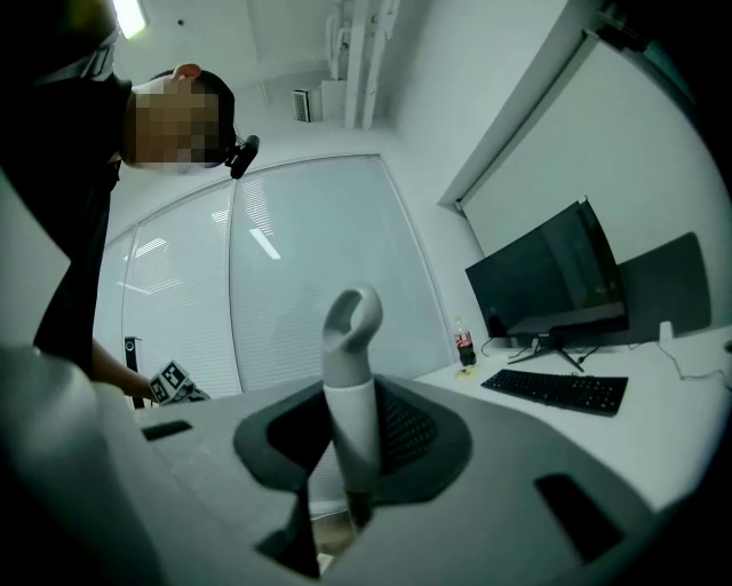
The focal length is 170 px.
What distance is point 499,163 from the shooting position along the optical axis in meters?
0.646

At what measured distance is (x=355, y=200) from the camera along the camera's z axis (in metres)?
1.050

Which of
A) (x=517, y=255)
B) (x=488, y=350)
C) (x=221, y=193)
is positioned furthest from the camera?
(x=221, y=193)

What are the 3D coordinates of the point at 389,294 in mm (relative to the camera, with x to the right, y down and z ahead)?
(160, 9, 929)

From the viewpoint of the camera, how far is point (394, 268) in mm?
967

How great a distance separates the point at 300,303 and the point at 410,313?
0.588m

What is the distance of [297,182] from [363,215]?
53.7 centimetres

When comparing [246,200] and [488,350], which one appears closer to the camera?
[488,350]

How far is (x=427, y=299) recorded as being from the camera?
94.4cm

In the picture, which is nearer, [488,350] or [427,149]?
[488,350]

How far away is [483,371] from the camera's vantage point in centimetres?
60.3

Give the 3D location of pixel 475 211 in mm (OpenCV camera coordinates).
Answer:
(740, -528, 930)

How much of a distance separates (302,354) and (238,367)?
0.365 meters

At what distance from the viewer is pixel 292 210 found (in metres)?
0.992

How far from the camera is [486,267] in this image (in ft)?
2.123

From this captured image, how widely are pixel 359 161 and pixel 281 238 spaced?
85.2cm

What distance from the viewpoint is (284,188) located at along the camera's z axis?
1.029 m
